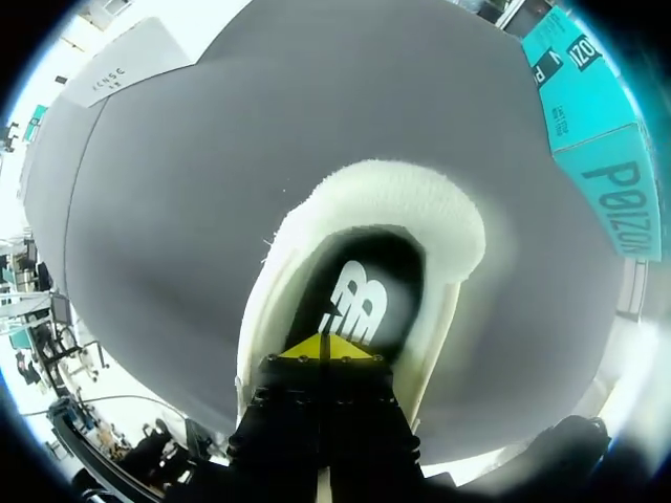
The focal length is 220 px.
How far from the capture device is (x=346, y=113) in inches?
5.89

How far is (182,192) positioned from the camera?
158 mm

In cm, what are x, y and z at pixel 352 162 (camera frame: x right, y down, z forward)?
(1.8, -6.6, 15.2)

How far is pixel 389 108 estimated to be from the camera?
148 mm

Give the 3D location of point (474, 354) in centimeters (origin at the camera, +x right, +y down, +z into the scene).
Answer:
(13.4, 9.2, 15.5)

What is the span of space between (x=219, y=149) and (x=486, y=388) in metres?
0.347

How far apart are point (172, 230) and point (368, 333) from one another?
0.583ft

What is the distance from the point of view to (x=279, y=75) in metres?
0.149

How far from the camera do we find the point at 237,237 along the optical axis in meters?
0.158

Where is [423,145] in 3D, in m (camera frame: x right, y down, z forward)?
(0.075, -0.086, 0.149)

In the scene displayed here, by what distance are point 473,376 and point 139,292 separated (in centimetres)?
34.6

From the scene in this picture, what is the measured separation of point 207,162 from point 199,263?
0.085m

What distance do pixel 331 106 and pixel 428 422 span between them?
30.9 cm

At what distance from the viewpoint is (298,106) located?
151 millimetres

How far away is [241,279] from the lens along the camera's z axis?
159 mm

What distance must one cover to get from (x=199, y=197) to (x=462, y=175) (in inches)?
8.54

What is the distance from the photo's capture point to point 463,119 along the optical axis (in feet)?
0.476

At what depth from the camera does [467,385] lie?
157 millimetres
